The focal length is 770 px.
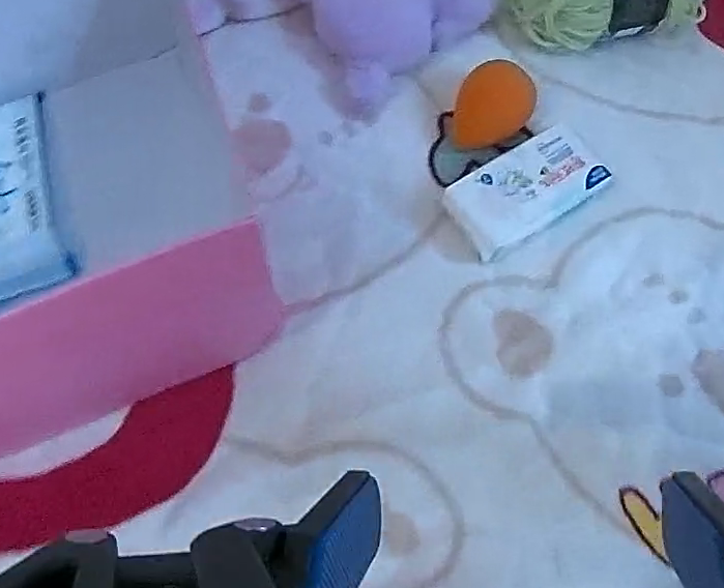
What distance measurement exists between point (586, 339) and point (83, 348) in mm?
225

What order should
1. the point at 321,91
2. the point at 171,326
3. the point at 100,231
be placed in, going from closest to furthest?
1. the point at 171,326
2. the point at 100,231
3. the point at 321,91

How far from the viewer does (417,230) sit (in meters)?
0.386

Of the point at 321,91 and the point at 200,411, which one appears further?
the point at 321,91

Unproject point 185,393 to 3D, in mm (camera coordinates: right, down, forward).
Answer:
(-83, 45, 351)

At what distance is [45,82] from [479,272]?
273 mm

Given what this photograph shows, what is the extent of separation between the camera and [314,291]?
1.224ft

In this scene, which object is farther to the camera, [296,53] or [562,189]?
[296,53]

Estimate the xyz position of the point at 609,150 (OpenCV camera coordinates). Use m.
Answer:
(0.134, -0.080, 0.404)

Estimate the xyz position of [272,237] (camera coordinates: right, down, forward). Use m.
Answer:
(-0.045, -0.028, 0.387)

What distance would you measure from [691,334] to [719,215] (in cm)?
7.7

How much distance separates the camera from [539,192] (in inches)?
14.76

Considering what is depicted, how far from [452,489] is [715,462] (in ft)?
0.403

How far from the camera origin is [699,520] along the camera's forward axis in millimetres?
113

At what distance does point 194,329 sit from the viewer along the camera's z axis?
1.027 ft

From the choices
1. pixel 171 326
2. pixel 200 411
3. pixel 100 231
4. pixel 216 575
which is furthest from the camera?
pixel 100 231

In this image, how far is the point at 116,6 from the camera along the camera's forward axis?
15.36 inches

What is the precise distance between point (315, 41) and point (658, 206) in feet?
0.711

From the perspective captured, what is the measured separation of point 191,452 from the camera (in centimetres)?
33.7

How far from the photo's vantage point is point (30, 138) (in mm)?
395

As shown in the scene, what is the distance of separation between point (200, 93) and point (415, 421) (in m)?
0.223

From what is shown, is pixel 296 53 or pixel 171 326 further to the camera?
pixel 296 53

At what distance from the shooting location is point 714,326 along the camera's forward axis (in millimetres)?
353
